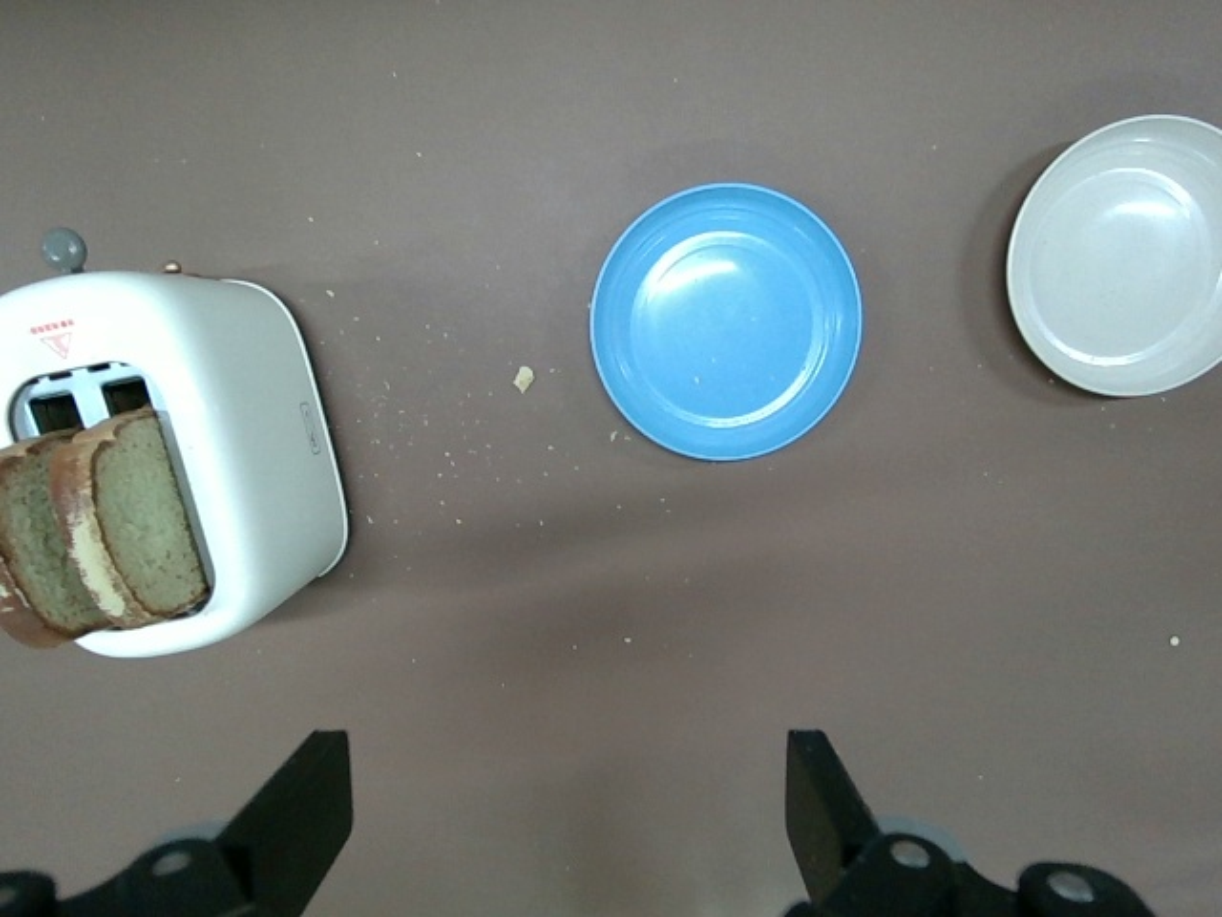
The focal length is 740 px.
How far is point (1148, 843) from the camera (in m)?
0.640
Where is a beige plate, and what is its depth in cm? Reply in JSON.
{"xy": [1127, 251], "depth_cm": 53.4}
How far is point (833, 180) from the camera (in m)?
0.545
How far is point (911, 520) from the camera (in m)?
0.589
